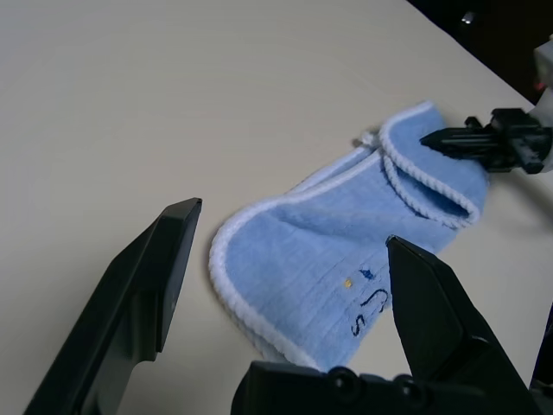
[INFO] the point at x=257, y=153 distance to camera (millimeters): 260
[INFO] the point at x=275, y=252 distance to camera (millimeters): 207
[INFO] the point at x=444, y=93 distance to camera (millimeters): 420
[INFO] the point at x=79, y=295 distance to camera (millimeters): 170
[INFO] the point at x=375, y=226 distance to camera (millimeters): 240
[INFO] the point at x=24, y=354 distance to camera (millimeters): 150
